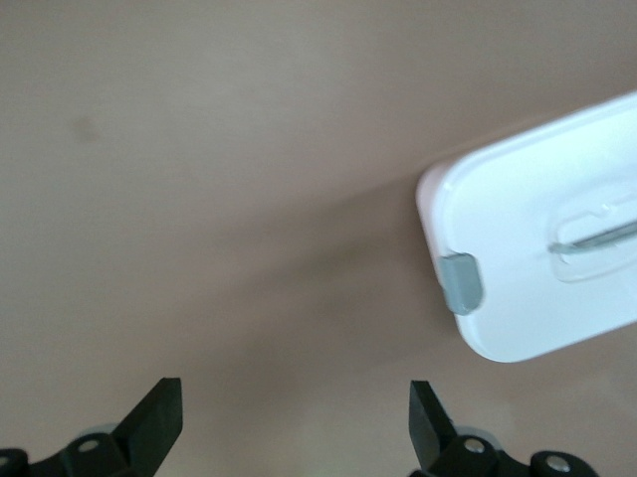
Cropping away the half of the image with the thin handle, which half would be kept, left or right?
left

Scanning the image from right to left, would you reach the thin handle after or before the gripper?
before

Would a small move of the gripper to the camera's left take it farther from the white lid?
yes

